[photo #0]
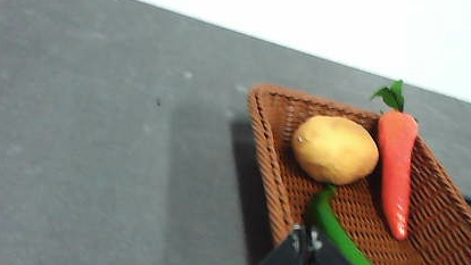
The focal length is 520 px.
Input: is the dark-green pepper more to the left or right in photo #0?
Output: right
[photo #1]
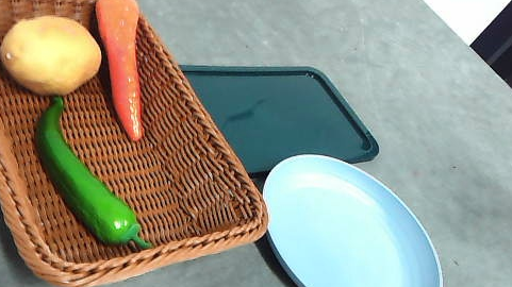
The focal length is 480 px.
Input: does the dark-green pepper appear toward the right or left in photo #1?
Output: left
